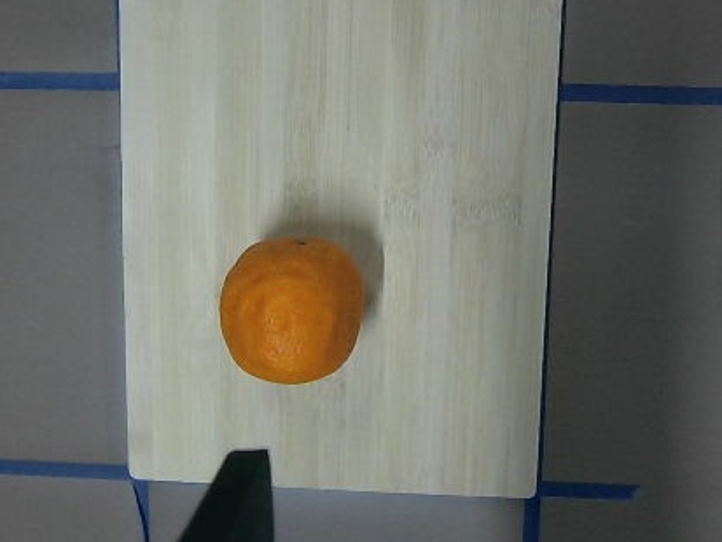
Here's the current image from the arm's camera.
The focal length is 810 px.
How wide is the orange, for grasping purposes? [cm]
~7.2 cm

